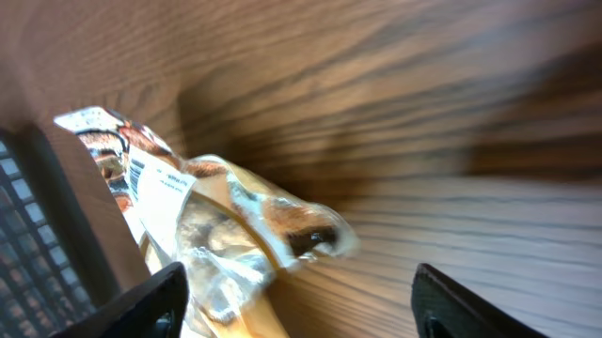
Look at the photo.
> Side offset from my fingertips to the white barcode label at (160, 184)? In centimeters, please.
left by 6.4 centimeters
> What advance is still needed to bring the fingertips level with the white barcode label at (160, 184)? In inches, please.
~2.1 inches
